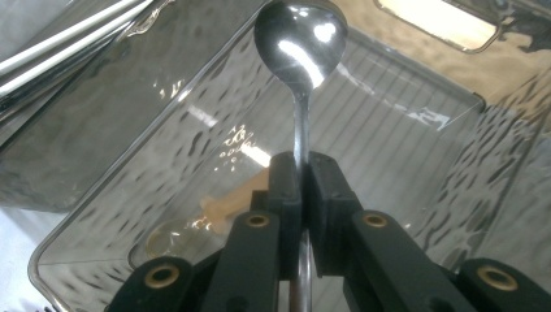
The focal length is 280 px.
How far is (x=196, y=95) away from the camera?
0.154 meters

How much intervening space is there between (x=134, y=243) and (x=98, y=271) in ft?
0.131

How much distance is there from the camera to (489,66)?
199 millimetres

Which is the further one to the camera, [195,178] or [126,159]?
[195,178]

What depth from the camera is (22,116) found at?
0.226 m

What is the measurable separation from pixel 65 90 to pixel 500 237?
0.923 ft

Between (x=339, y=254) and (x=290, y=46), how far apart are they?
0.206 feet

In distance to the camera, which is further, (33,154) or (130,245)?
(130,245)

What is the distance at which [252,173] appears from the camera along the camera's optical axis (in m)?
0.208

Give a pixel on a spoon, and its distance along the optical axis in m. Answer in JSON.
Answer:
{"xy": [299, 44], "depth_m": 0.088}

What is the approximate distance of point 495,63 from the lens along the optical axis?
0.634 ft

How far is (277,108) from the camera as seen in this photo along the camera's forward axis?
22.3cm

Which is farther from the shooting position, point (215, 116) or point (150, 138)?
point (215, 116)

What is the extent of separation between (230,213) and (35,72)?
21.2cm

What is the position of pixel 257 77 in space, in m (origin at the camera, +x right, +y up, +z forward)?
(-0.012, 0.057, 0.205)

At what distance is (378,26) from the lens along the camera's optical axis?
0.231 meters

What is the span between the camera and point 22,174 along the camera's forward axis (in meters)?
0.154

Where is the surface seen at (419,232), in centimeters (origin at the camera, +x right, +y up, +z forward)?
(9.7, -5.1, 19.0)
